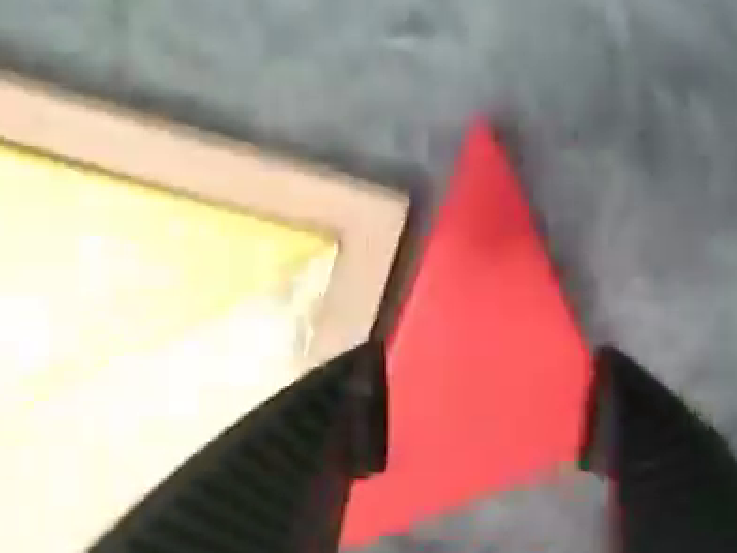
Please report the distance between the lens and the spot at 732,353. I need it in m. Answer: 0.157 metres
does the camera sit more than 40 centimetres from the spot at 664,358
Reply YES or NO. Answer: NO
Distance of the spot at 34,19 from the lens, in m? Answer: 0.148 metres
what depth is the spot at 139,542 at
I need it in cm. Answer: 9.0 centimetres
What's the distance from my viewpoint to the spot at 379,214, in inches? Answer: 5.8 inches
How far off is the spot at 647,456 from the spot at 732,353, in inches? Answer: 2.6 inches
